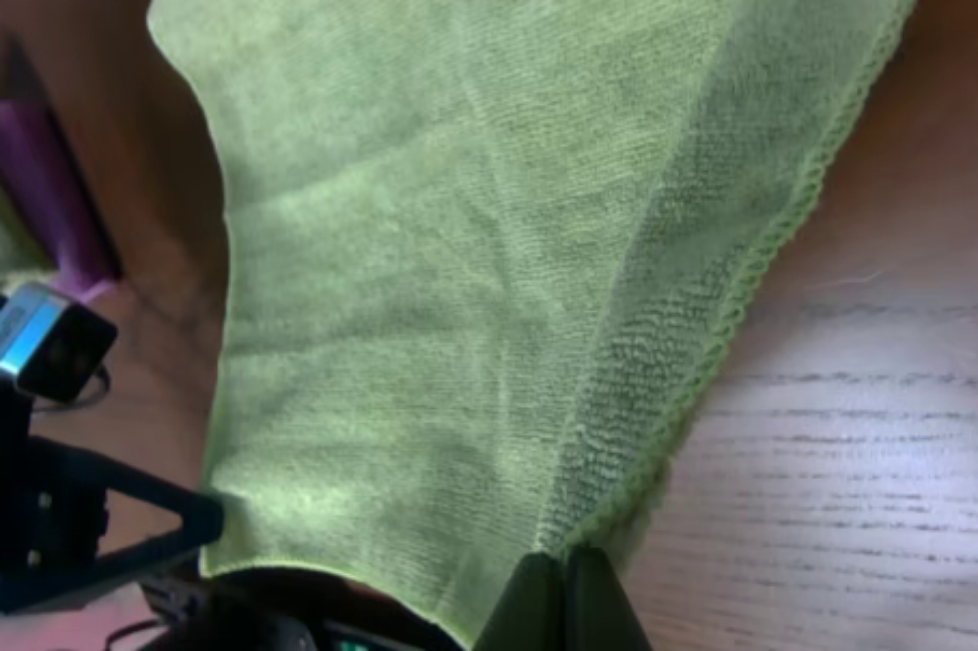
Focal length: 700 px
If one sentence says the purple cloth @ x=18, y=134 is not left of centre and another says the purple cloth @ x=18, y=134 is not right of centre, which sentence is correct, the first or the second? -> the second
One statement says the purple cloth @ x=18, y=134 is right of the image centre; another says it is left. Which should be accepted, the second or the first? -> the second
